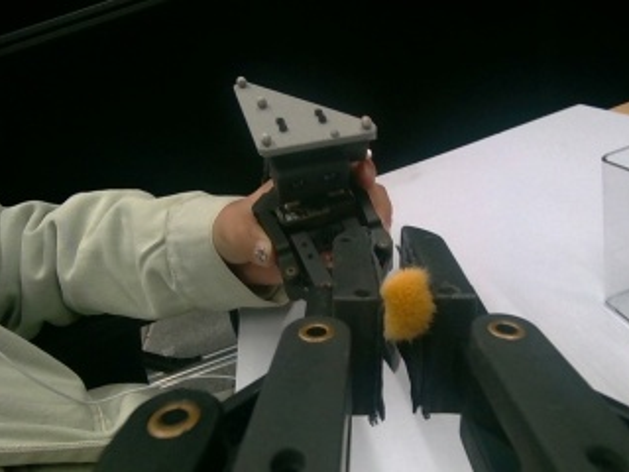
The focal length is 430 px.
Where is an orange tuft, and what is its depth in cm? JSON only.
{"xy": [407, 301], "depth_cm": 7.6}
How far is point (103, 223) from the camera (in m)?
0.36
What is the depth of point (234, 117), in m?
0.84
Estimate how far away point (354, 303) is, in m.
0.07
